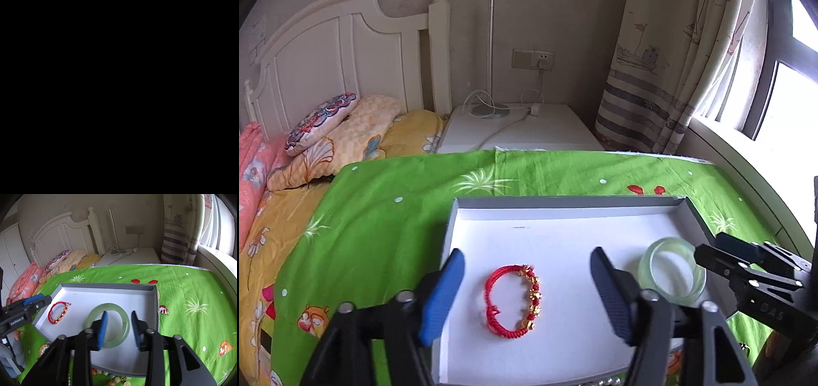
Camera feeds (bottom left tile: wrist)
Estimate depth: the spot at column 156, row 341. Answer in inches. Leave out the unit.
2.5

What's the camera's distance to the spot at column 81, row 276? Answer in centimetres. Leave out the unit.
33.1

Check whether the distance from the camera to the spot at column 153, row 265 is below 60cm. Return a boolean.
true

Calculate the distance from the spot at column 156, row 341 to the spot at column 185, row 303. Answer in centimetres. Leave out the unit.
16.3

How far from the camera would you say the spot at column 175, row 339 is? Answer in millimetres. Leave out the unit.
61

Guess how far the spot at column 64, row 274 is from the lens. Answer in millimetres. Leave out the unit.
387

